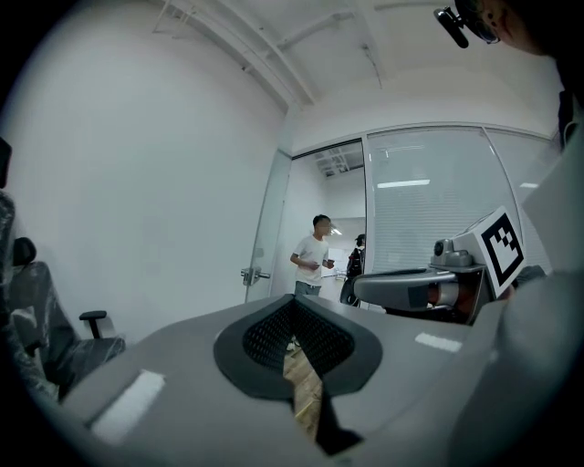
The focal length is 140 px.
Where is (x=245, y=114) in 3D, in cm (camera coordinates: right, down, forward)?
(-53.1, -132.3, 124.0)

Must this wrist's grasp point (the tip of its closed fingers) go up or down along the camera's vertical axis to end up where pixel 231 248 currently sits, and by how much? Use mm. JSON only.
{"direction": "down", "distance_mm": 109}

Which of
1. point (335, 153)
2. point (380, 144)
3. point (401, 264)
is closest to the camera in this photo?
point (401, 264)

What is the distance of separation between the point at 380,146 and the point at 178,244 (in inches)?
71.58

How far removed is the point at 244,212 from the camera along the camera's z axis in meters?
1.32

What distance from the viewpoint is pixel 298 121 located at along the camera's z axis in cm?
169.3

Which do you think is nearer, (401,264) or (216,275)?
(401,264)

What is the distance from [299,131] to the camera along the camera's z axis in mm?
1607

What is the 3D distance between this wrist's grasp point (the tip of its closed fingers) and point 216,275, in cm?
121.4

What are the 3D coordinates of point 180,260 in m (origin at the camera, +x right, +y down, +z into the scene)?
(-0.817, 0.216, 0.836)

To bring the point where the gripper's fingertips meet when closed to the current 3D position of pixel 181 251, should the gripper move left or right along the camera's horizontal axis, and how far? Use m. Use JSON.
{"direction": "left", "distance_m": 0.818}

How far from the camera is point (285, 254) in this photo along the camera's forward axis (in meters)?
1.30

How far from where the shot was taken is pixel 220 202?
3.644ft

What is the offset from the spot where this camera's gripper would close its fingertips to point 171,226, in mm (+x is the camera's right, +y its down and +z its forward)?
(-858, -84, 678)

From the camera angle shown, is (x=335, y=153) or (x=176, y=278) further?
(x=335, y=153)

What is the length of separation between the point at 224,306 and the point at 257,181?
1322 millimetres

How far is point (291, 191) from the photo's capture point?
1.46 meters

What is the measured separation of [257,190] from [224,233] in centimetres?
61.6

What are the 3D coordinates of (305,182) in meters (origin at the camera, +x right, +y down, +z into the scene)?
(0.140, -0.507, 1.399)

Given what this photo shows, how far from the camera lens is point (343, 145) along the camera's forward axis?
4.002 feet

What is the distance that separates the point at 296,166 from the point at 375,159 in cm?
86.2

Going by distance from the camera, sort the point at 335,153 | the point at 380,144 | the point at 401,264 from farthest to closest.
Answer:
the point at 335,153
the point at 380,144
the point at 401,264

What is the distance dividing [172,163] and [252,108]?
120.6 cm

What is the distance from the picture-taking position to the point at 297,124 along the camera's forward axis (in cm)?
168.5

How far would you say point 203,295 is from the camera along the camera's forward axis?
0.96 metres

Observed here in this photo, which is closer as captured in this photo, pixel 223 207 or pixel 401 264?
pixel 401 264

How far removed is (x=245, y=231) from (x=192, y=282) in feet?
2.16
